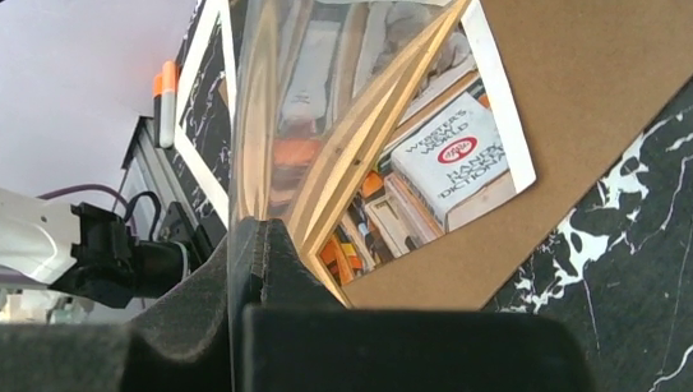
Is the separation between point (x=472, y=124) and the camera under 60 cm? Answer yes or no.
yes
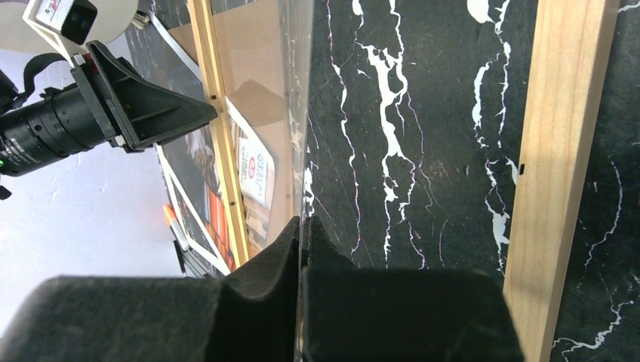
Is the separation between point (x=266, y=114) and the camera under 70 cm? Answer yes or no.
yes
